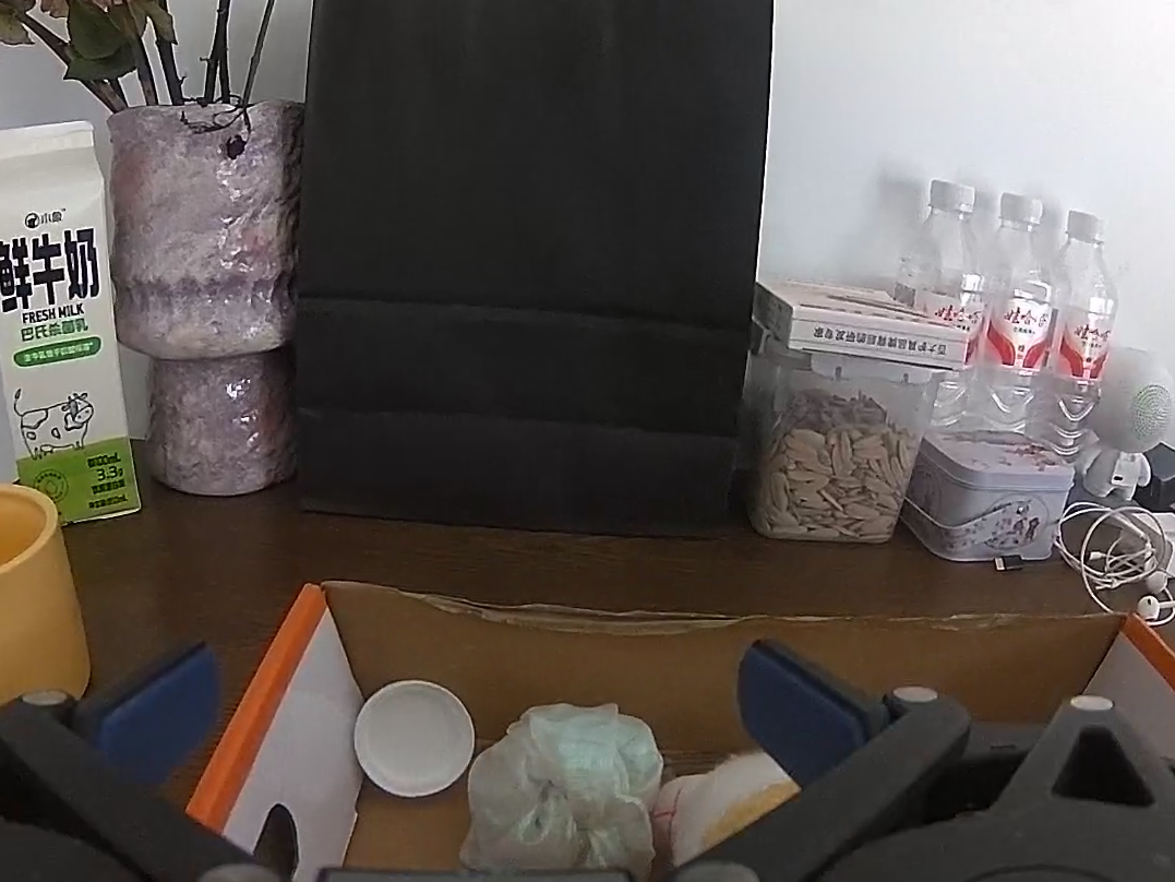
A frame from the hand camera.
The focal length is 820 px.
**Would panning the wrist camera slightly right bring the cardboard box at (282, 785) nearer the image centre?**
no

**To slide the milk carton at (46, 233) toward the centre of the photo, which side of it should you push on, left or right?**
left

